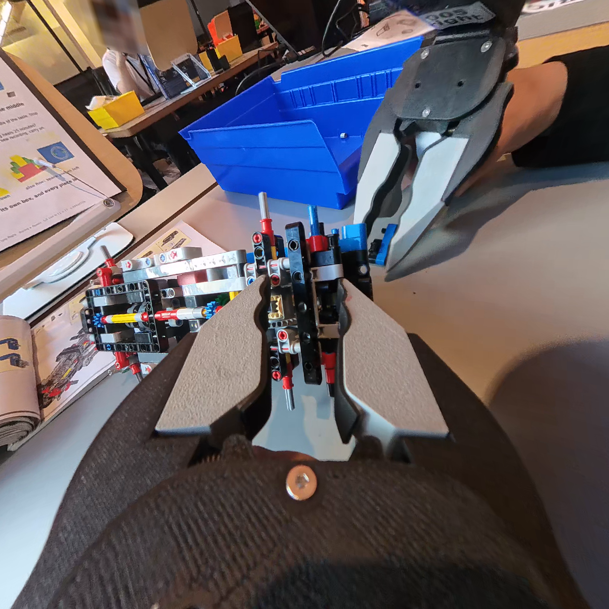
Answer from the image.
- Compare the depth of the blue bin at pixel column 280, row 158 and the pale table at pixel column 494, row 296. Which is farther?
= blue bin
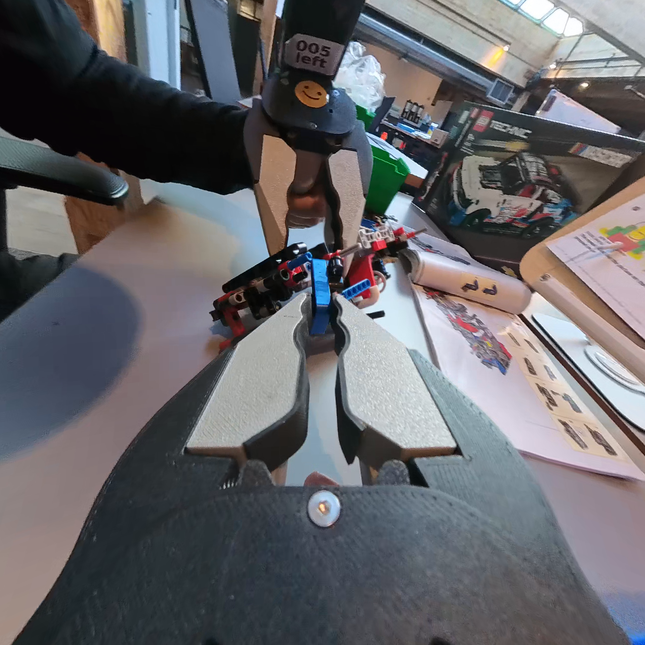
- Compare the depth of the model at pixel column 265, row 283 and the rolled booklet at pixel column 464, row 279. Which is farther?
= rolled booklet
